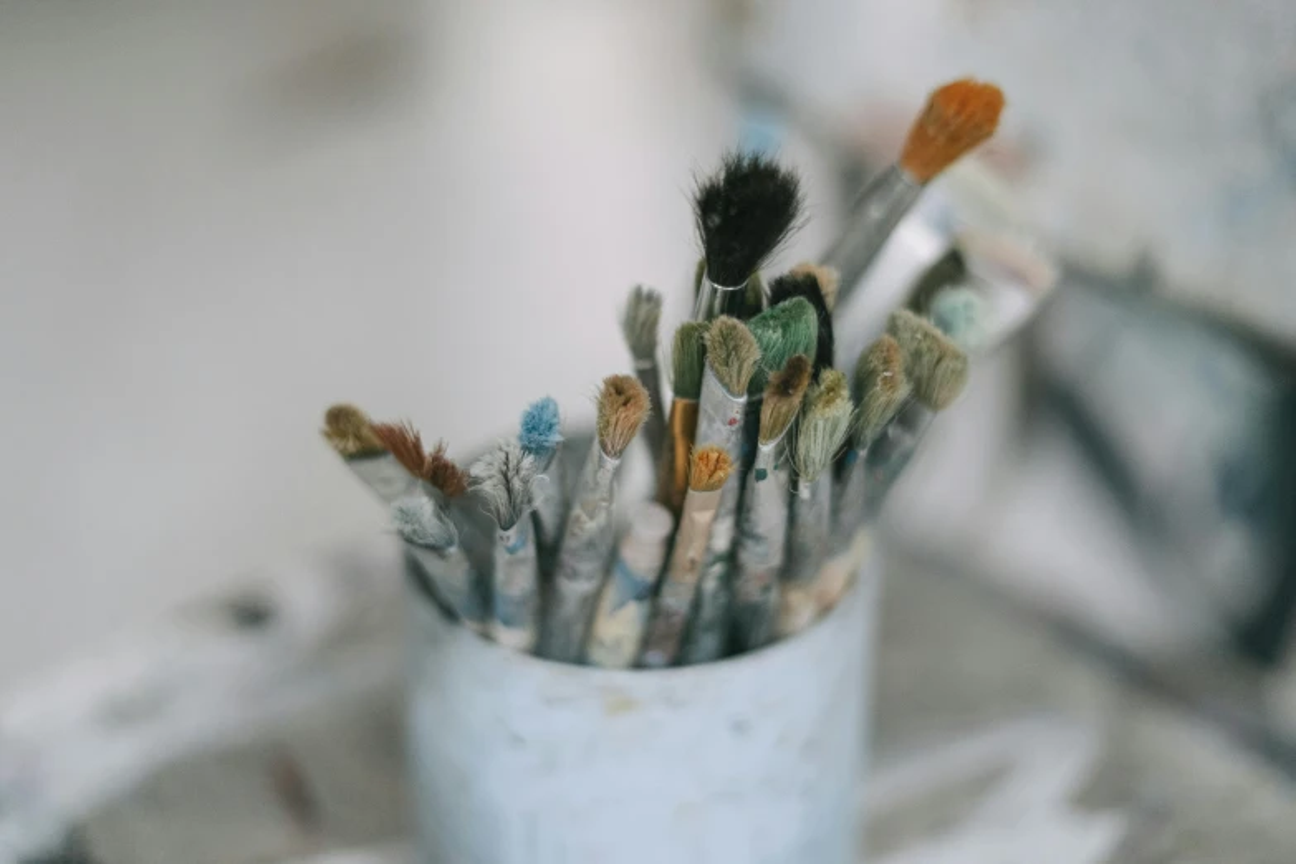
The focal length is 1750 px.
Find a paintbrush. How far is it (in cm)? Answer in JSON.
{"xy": [729, 436], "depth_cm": 33.3}
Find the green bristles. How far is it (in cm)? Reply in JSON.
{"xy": [821, 426], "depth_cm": 32.3}
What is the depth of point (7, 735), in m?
0.45
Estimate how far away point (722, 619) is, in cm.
36.0
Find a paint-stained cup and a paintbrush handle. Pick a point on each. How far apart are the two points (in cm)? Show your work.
Paint-stained cup: at (641, 747), depth ≈ 35.5 cm
Paintbrush handle: at (581, 560), depth ≈ 34.8 cm
Offset across the image ≈ 4.0 cm
Depth offset = 35.5 − 34.8 = 0.7 cm
Distance = √(offset across the image² + depth offset²) = √(4.0² + 0.7²) = 4.1 cm
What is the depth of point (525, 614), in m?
0.35
